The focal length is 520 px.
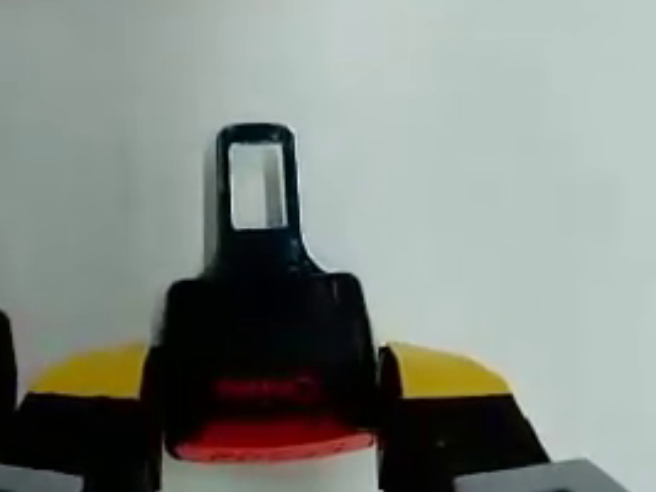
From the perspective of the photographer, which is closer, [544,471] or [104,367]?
[544,471]

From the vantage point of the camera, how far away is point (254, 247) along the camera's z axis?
0.139 meters

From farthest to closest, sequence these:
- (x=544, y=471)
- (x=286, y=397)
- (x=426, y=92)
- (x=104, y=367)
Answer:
(x=426, y=92) → (x=286, y=397) → (x=104, y=367) → (x=544, y=471)

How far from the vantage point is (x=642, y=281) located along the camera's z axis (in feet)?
0.545

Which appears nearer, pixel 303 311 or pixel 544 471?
pixel 544 471

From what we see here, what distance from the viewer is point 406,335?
0.482ft

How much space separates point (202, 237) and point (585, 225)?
0.127m

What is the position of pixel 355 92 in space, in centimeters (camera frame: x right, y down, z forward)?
(0.9, -4.8, 16.0)

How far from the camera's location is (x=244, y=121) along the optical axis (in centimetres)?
15.1

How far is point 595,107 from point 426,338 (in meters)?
0.112

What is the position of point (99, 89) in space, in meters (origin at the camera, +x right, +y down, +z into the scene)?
(-0.071, -0.047, 0.145)

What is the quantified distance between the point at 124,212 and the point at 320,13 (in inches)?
3.69

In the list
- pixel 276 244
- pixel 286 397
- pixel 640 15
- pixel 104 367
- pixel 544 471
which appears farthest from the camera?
pixel 640 15

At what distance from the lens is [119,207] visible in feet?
0.457

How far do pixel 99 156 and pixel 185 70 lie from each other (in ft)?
0.127

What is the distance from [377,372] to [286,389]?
0.87 inches

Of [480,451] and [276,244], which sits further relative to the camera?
[276,244]

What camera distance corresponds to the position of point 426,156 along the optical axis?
0.160 metres

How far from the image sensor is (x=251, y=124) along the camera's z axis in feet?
0.486

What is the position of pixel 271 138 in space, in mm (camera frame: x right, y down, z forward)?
(-16, -31, 148)

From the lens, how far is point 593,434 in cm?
15.1

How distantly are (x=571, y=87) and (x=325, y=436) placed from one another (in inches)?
5.91

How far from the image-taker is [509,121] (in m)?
0.169
